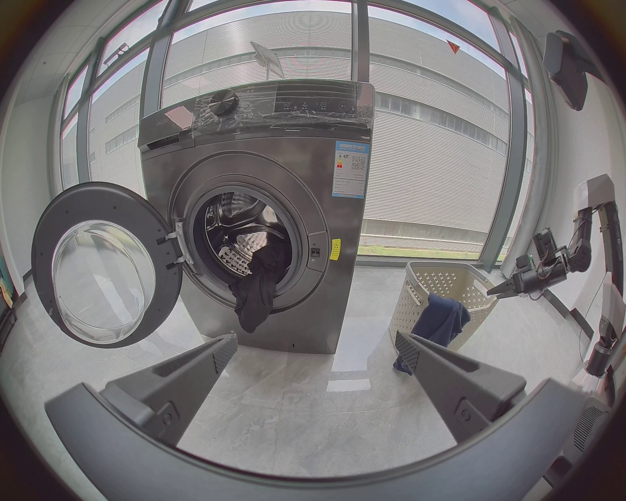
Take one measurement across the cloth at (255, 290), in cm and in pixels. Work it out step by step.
True size ≈ 26.3 cm
Edge pixels: (237, 315), (286, 249)
Size in the image = √((286 − 237)² + (315 − 249)²) = 82 px
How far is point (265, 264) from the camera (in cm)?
56.9
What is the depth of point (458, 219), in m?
1.138
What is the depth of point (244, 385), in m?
0.477
